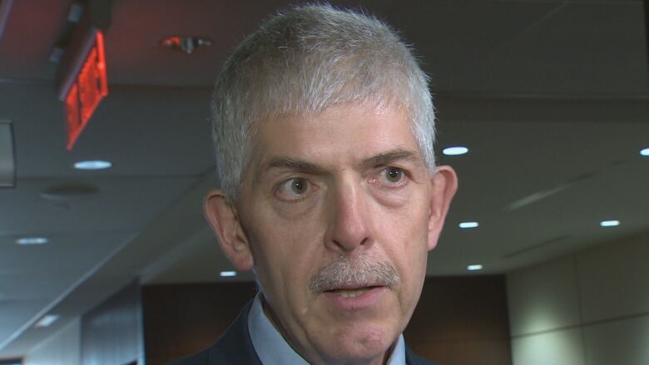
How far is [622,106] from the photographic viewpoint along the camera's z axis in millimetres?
5578

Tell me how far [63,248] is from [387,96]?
28.3ft

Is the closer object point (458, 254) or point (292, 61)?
point (292, 61)

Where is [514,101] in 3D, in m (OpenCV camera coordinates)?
(0.95, -0.41, 5.39)

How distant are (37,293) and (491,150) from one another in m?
7.36

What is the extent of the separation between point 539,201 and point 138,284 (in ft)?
17.7

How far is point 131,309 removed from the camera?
12438mm

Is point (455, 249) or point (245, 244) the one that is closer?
point (245, 244)

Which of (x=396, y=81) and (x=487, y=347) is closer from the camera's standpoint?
(x=396, y=81)

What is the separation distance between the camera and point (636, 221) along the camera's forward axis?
9133 millimetres

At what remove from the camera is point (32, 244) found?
895 centimetres

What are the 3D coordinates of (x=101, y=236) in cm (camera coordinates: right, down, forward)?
(-183, 44, 885)

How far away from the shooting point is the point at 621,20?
412 cm

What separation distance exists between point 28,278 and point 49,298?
78.2 inches

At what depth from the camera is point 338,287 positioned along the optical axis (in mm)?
939

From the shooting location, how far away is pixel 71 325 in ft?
53.7

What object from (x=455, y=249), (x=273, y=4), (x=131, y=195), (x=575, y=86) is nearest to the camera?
(x=273, y=4)

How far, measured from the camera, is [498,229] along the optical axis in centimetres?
937

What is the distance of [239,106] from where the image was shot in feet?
3.33

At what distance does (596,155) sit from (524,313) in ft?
19.1

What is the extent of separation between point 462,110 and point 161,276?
6.68 m

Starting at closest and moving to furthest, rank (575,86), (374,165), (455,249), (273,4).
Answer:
(374,165), (273,4), (575,86), (455,249)

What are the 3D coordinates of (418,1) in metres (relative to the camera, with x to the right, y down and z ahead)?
(0.33, -0.63, 3.79)
